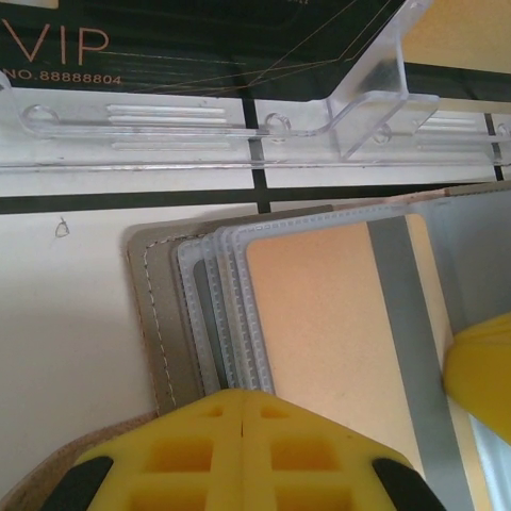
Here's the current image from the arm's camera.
<question>Sliding the black card at (176, 44) toward the tan card at (324, 309)? Push it right or left, as the camera sees it?</question>
<answer>right</answer>
<question>Scanning the photo bottom row first and moving up, which gets encountered earlier, the tan card at (324, 309) or the black card at (176, 44)?</question>
<answer>the tan card</answer>
<question>Starting from the middle of the photo, should the arm slide right or left to avoid the black card at (176, 44)?</question>
<answer>right</answer>
